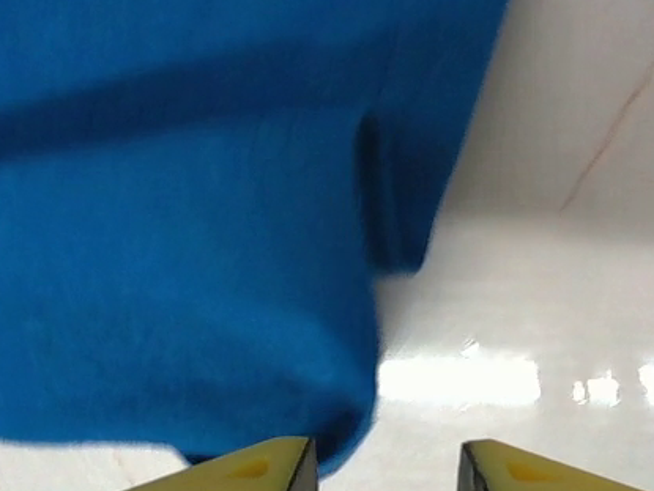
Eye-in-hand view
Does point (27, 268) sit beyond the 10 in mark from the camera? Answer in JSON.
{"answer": false}
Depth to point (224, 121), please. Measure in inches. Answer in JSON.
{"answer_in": 5.1}
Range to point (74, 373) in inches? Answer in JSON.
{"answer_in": 6.1}
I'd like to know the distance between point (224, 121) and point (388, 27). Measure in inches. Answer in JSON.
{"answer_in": 1.5}
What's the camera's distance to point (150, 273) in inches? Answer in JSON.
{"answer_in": 5.4}
